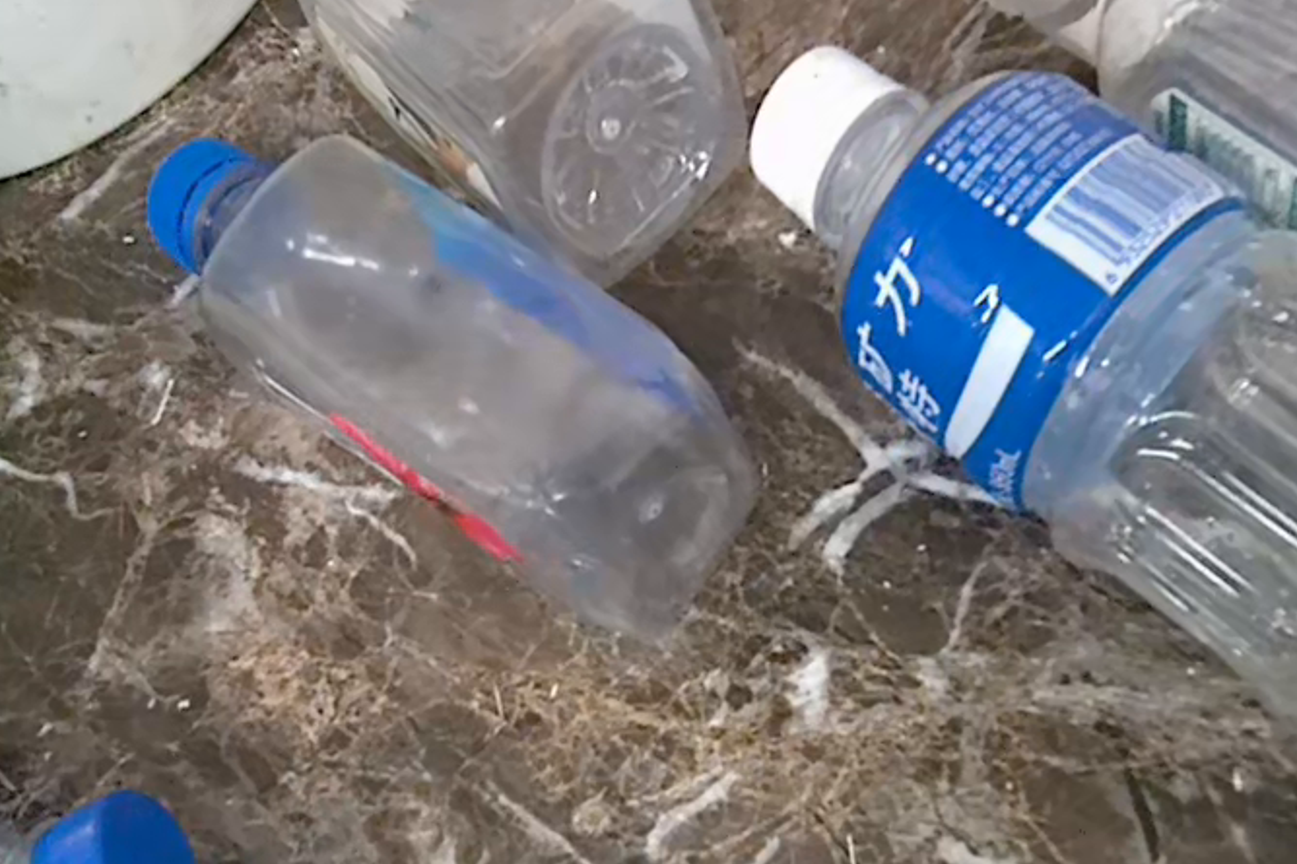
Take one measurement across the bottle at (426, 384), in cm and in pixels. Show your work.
True size: about 5.1 cm
Edge pixels: (371, 464), (524, 245)
Apparent size = sqrt((524 - 371)^2 + (464 - 245)^2) = 267 px
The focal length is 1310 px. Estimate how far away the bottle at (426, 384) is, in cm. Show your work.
Depth = focal length * true size / apparent size = 1310 * 5.1 / 267 = 25.0 cm
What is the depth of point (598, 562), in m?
0.260
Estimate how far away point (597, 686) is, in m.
0.283
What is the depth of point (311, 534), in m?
0.318
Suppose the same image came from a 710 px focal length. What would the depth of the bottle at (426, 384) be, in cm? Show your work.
Depth = focal length * true size / apparent size = 710 * 5.1 / 267 = 13.6 cm
